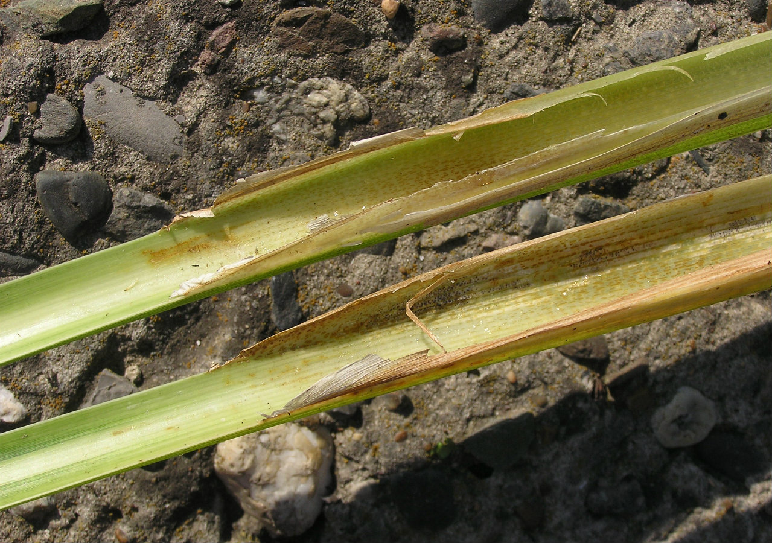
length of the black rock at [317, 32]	0.02 metres.
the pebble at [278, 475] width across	0.02 metres.
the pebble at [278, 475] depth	0.13 metres.
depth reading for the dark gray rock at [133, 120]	0.13 metres.
